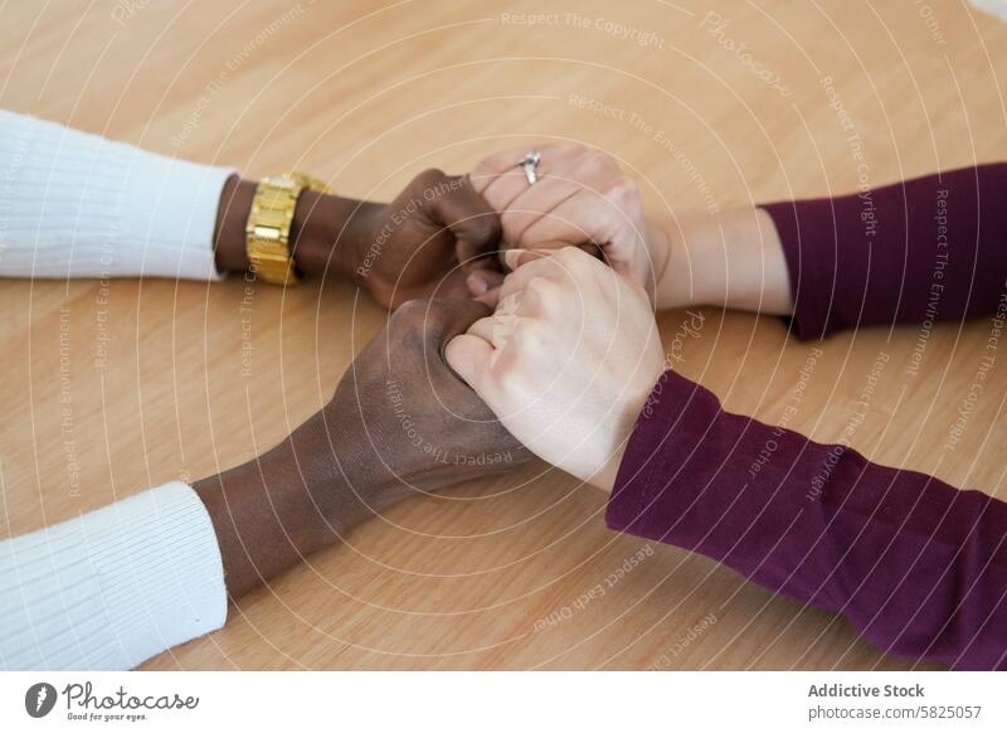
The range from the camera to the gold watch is 1.041 metres.
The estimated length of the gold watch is 0.070 metres.
